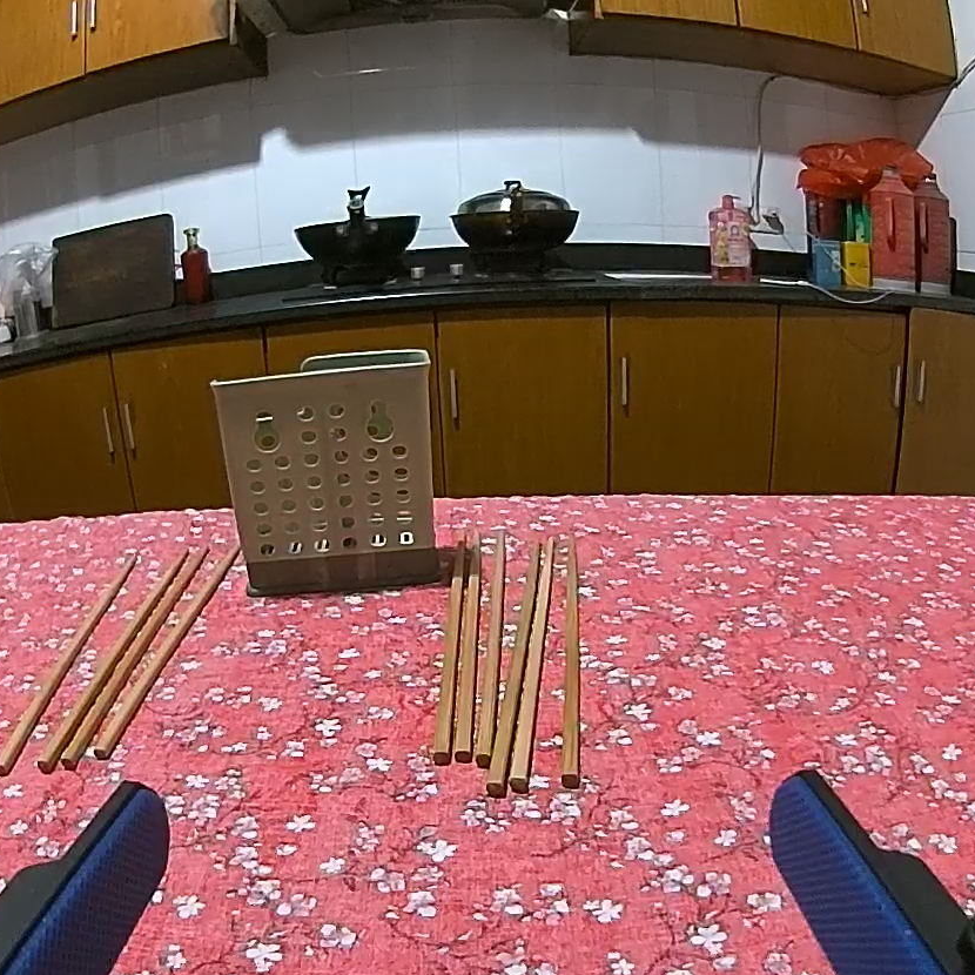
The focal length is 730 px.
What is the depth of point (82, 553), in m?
0.554
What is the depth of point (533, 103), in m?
1.793
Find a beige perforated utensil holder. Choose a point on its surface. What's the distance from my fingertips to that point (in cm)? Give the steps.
Where the fingertips would meet: pixel (477, 775), depth ≈ 12.9 cm
Beige perforated utensil holder: pixel (334, 472), depth ≈ 44.3 cm
Forward = object depth − fingertip depth = 44.3 − 12.9 = 31.4 cm
Right of the fingertips ≈ -8.6 cm
Down from the fingertips ≈ -10.0 cm
Total distance = √(forward² + right² + down²) = √(31.4² + (-8.6)² + (-10.0)²) = 34.1 cm
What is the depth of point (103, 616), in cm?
45.2
